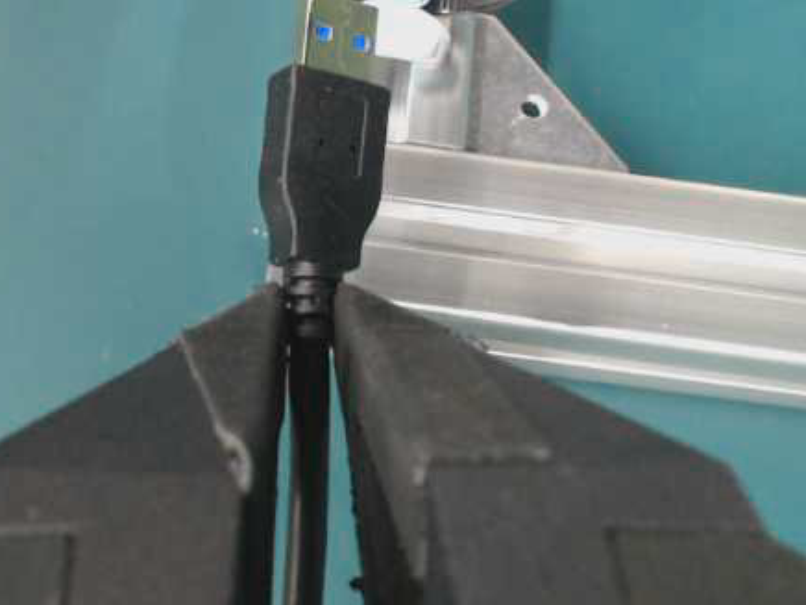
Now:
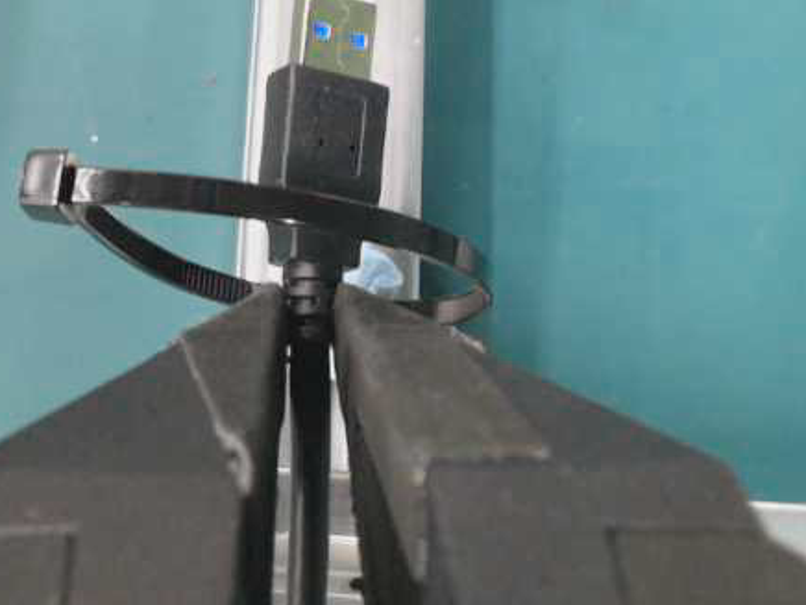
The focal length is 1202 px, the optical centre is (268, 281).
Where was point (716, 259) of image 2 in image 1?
[769, 19]
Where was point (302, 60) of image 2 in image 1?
moved
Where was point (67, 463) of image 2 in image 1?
on the gripper
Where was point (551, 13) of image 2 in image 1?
out of view
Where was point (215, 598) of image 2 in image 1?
on the gripper
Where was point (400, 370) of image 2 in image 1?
on the gripper
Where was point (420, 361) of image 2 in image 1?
on the gripper
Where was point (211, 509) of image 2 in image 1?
on the gripper
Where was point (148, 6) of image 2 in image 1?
out of view
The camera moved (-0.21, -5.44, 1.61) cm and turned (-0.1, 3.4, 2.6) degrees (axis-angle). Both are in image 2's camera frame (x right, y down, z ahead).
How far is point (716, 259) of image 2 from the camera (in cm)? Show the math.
Match in image 1: (769, 19)
Lens distortion: small
Corrected for the turn = (769, 19) rotated by (0.1, -3.4, -2.6) degrees = (675, 2)
Parallax in y = 2 - 259 = -257 px
Pixels from centre = 2 - 281 = -279 px
Depth = (focal length * move down - pixels from centre * move ahead) / parallax = (1202 * (-5.44) - (-279) * 1.61) / (-257) = (-6538.88 - (-449.19)) / (-257) = -6089.69 / (-257) = 23.7 cm
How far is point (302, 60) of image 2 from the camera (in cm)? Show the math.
Match in image 1: it moved, so can't triangulate
Depth by eye: about 16.1 cm
